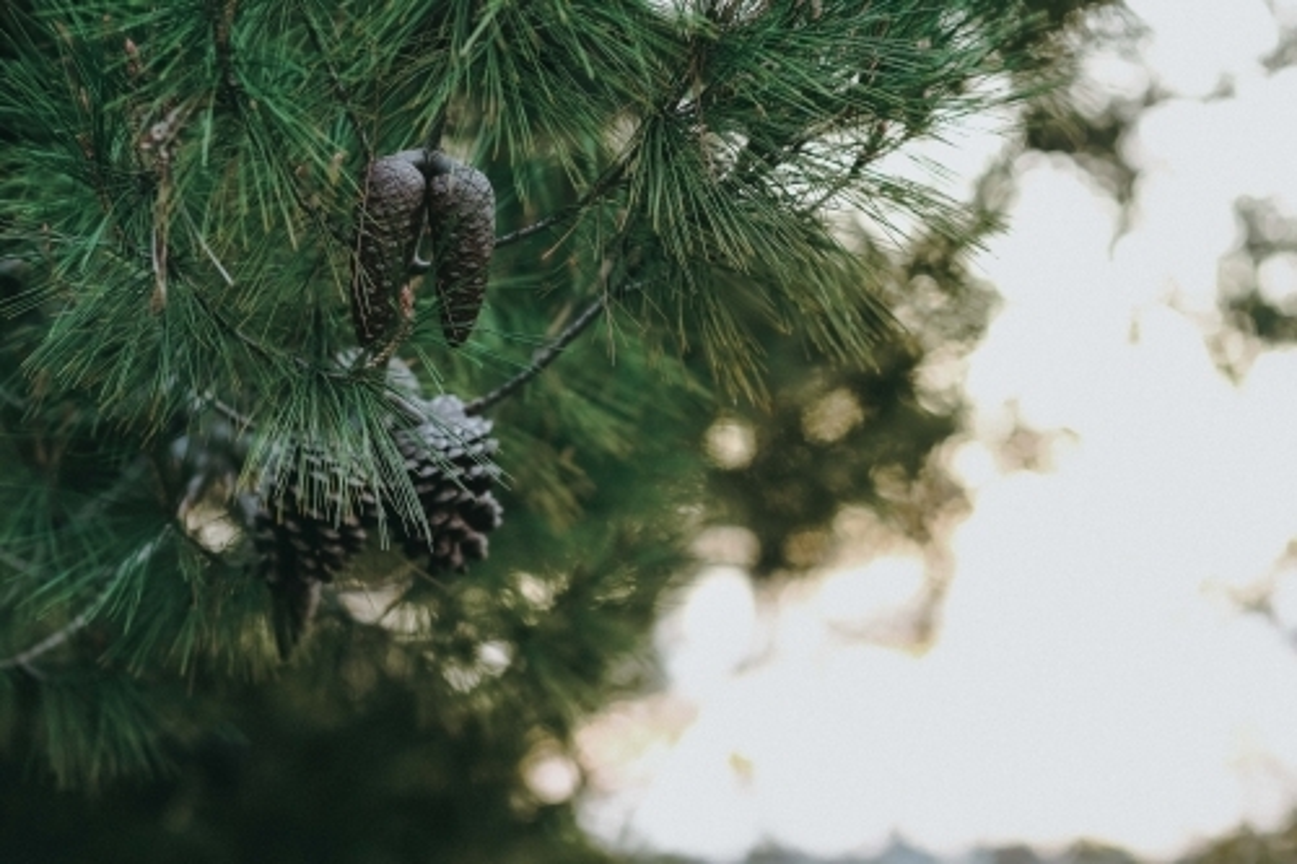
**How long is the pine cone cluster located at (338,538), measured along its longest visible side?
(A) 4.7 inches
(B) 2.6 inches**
(A) 4.7 inches

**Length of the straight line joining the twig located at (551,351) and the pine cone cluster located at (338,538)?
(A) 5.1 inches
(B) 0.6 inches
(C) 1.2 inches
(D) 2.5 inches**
(A) 5.1 inches

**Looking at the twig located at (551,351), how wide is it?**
0.3 inches

